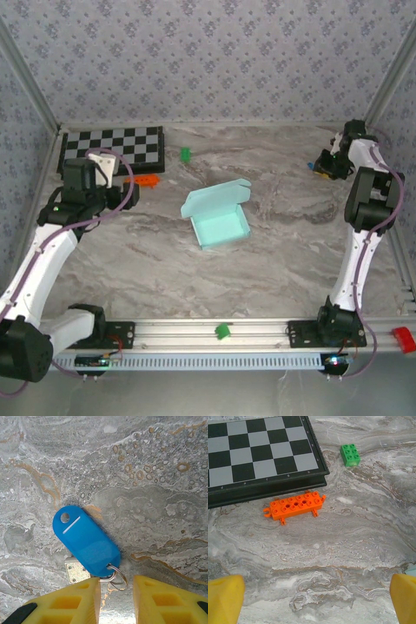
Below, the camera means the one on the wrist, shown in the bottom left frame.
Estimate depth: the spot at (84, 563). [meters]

0.100 meters

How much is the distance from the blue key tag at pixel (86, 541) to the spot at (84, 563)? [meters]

0.013 meters

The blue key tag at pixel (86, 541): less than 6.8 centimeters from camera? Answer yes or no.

No

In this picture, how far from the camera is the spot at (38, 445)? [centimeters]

10.7 centimeters

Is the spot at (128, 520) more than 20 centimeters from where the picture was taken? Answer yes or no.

No

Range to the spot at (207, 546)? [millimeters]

79 millimeters

